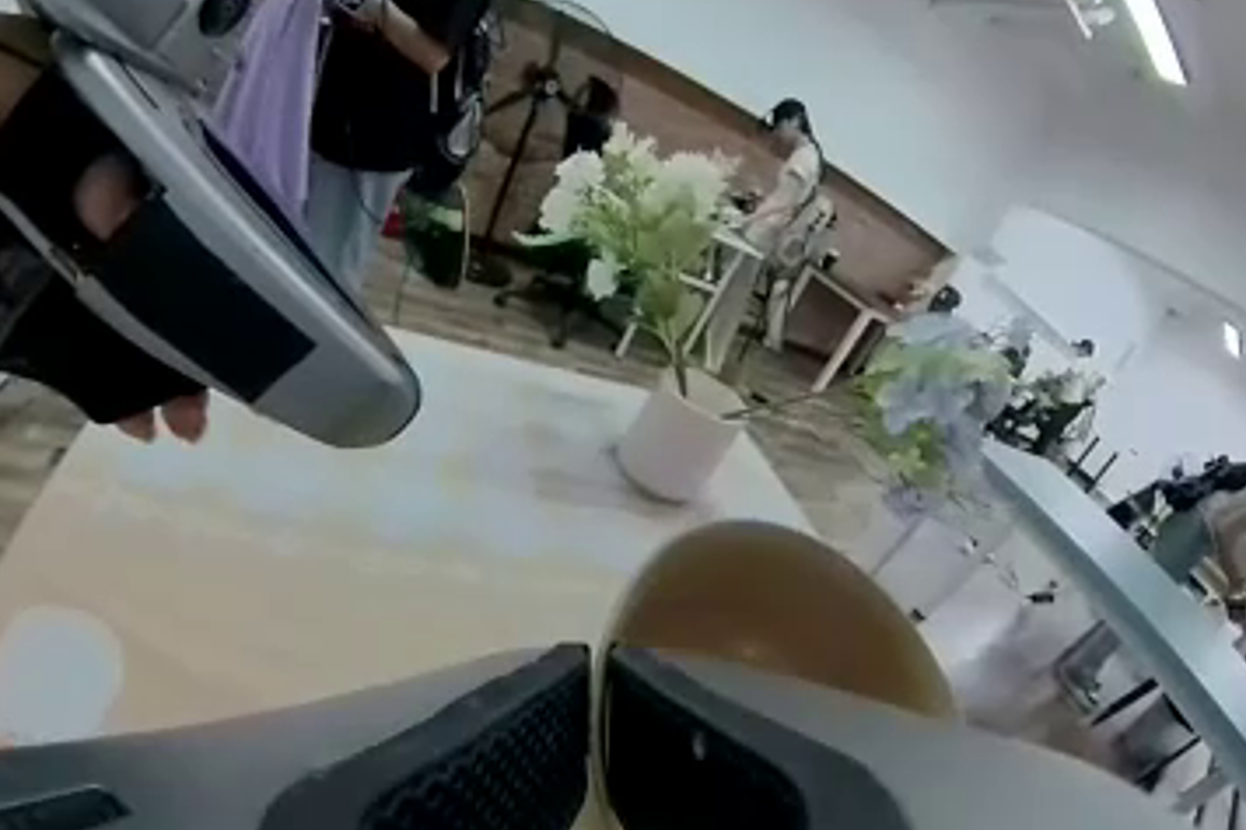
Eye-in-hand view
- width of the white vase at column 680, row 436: 78 millimeters
